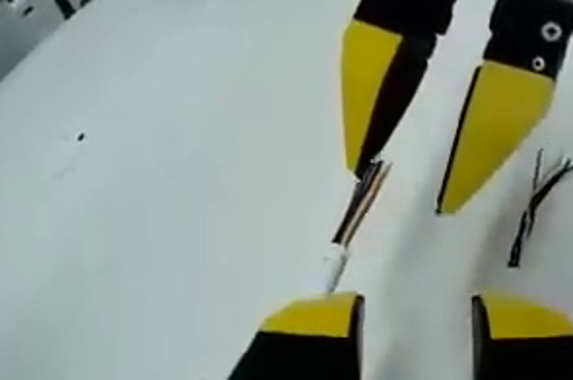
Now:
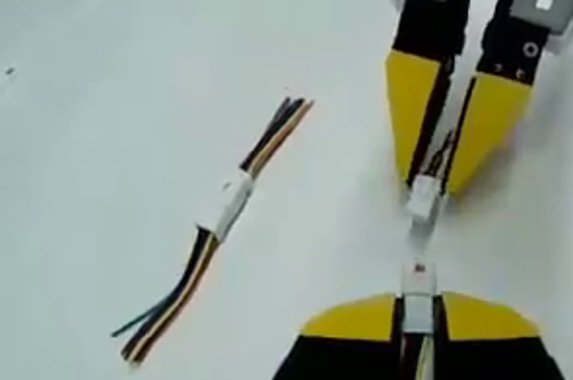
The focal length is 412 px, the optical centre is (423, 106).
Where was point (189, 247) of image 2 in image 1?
hidden
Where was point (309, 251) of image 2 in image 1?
[407, 310]
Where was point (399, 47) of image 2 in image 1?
moved
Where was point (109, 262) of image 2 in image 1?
[224, 332]
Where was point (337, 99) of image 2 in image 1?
[414, 157]
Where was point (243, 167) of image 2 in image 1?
[338, 237]
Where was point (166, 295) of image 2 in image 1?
hidden
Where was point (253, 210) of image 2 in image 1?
[352, 275]
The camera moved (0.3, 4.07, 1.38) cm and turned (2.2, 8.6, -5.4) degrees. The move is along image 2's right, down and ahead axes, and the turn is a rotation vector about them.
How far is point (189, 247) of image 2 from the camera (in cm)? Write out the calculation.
Match in image 1: hidden, so can't triangulate
Estimated depth ≈ 14.5 cm
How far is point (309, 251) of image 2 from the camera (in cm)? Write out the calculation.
Match in image 1: (407, 310)
Lens distortion: too large to triangulate
Estimated depth ≈ 15.0 cm
